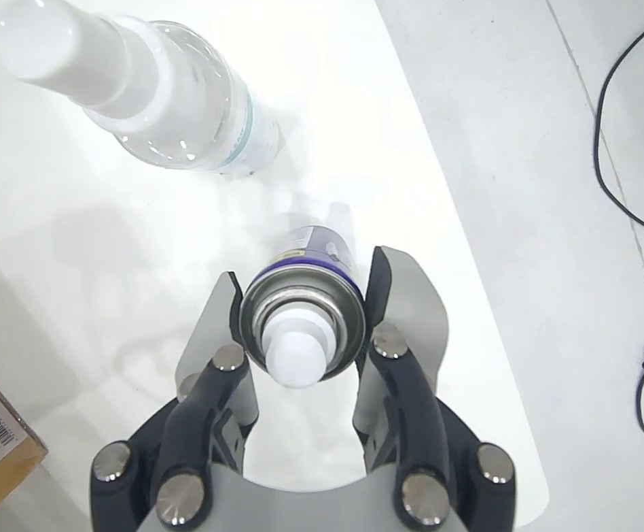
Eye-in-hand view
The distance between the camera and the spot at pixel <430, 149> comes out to 17.4 centimetres.
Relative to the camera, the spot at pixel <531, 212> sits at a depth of 70.5 centimetres.
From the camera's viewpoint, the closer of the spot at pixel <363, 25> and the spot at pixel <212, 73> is the spot at pixel <212, 73>.
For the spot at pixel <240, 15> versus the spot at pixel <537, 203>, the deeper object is the spot at pixel <537, 203>.
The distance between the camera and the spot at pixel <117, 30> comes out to 5.9 centimetres.
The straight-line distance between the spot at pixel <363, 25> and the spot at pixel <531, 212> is 69.7 centimetres.
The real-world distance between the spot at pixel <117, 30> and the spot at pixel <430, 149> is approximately 15.1 centimetres.
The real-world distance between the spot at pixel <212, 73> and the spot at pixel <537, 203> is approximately 79.1 centimetres.
